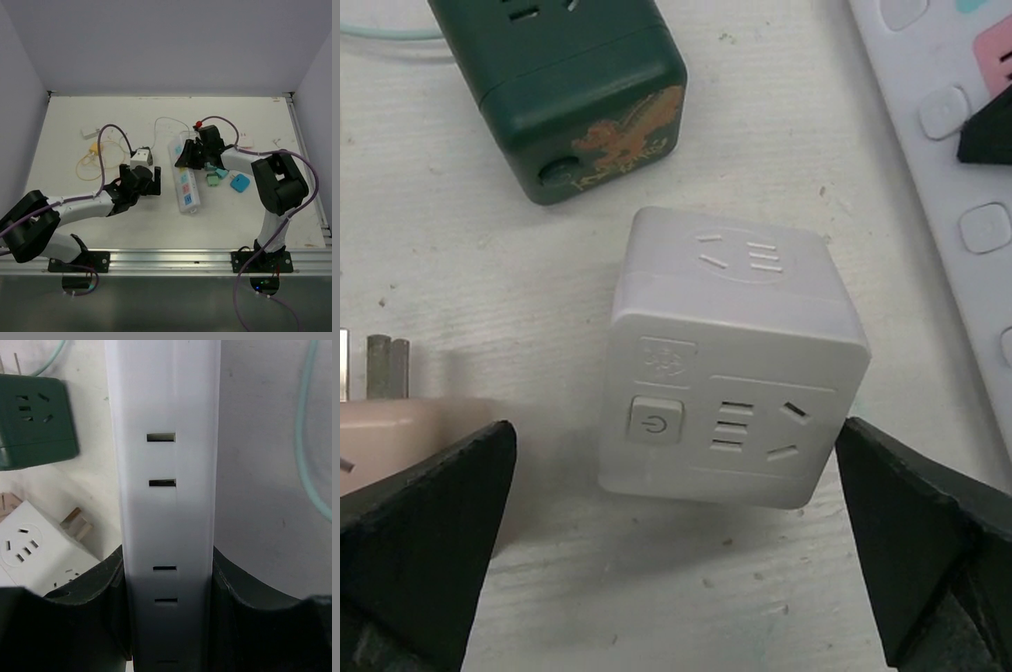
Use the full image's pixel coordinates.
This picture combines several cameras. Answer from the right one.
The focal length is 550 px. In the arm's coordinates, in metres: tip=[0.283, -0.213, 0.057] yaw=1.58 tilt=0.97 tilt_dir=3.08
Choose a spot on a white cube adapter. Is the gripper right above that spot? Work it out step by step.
White cube adapter: pixel (734, 364)
Where the gripper would land: (677, 430)
Error right in the picture ~ 0.010 m
Error up in the picture ~ 0.016 m
Picture right, in the arm's axes = (cos(yaw), sin(yaw)) = (cos(1.58), sin(1.58)) = (-0.009, 1.000)
Picture up, in the arm's axes = (-sin(yaw), cos(yaw)) = (-1.000, -0.009)
Move = error right * picture right + error up * picture up = 0.010 * (-0.009, 1.000) + 0.016 * (-1.000, -0.009) = (-0.016, 0.010) m
Goal = tip + move = (0.283, -0.213) + (-0.016, 0.010) = (0.267, -0.203) m
Length of the move = sqrt((-0.016)**2 + 0.010**2) = 0.019 m
Lined up (within 0.02 m)? 0.019 < 0.02, so yes
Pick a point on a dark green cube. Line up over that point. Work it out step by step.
Dark green cube: pixel (565, 84)
Where the gripper would land: (677, 430)
Error right in the picture ~ -0.031 m
Error up in the picture ~ 0.089 m
Picture right, in the arm's axes = (cos(yaw), sin(yaw)) = (cos(1.58), sin(1.58)) = (-0.009, 1.000)
Picture up, in the arm's axes = (-sin(yaw), cos(yaw)) = (-1.000, -0.009)
Move = error right * picture right + error up * picture up = -0.031 * (-0.009, 1.000) + 0.089 * (-1.000, -0.009) = (-0.089, -0.032) m
Goal = tip + move = (0.283, -0.213) + (-0.089, -0.032) = (0.194, -0.245) m
Length of the move = sqrt((-0.089)**2 + (-0.032)**2) = 0.095 m
Lined up before moving (within 0.02 m)? 0.095 >= 0.02, so no
